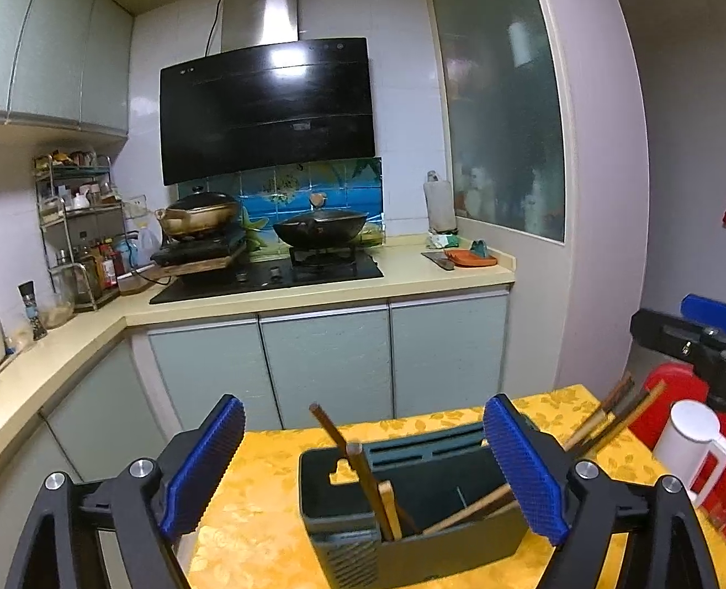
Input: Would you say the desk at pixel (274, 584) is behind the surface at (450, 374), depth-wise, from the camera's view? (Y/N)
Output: N
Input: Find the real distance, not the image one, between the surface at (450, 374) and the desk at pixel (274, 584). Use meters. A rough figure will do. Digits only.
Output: 0.87
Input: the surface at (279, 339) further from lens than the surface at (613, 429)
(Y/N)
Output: Y
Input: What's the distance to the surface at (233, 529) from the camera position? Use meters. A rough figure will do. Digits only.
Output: 0.33
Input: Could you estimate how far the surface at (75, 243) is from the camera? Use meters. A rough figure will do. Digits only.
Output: 0.91
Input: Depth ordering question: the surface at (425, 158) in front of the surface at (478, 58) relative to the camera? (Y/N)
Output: N
